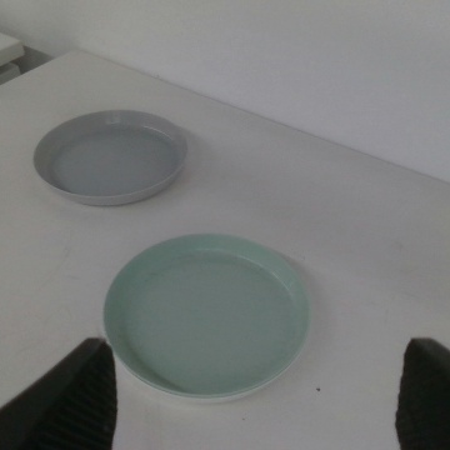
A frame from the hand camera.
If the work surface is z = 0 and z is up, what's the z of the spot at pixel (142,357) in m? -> It's 0.000 meters up.
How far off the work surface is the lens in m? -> The camera is at 0.417 meters.
